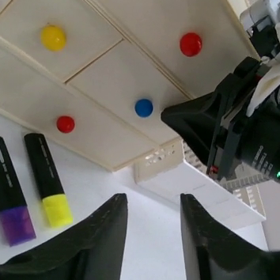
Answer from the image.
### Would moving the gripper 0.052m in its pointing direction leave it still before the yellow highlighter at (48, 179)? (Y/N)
Y

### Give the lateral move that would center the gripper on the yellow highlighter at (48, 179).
11.3cm left

